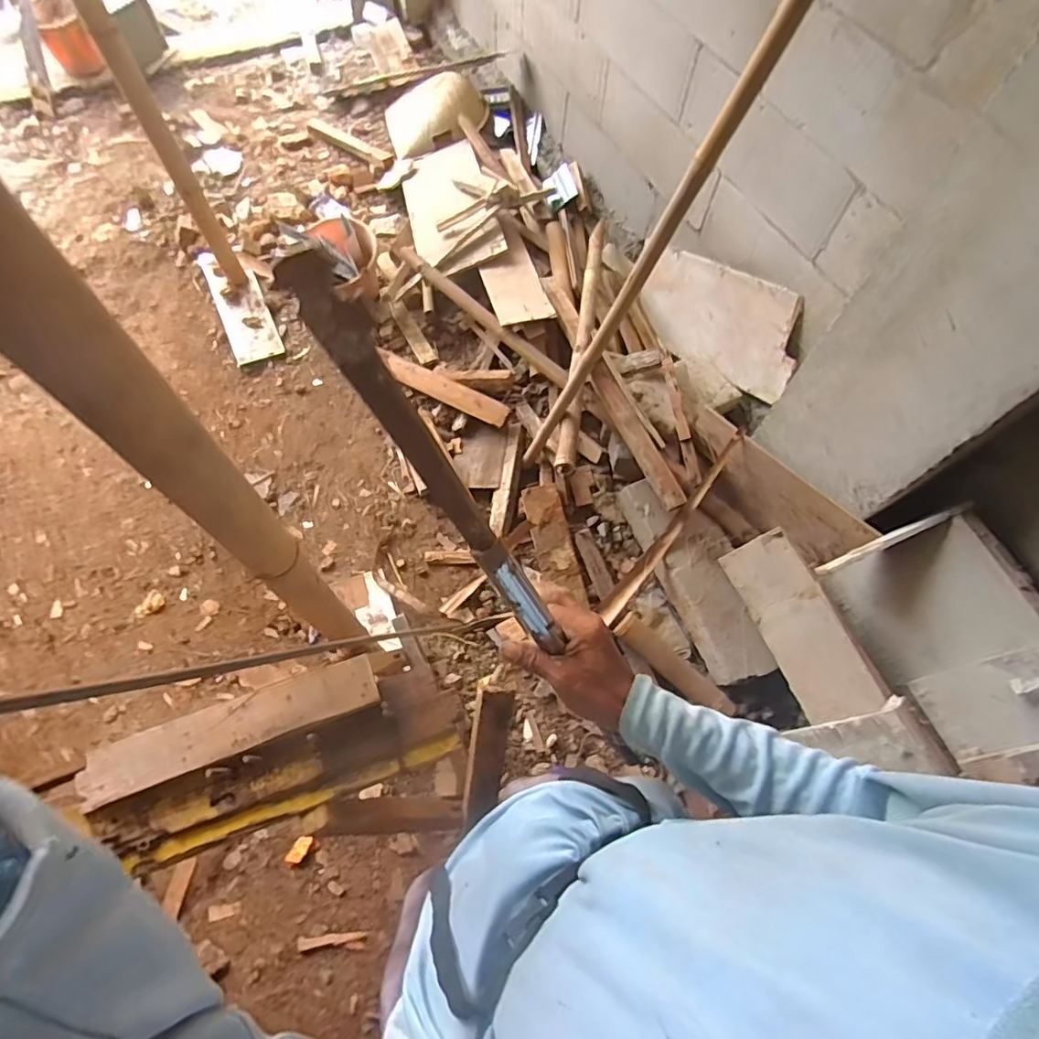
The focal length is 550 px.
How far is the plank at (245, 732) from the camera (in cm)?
63.7
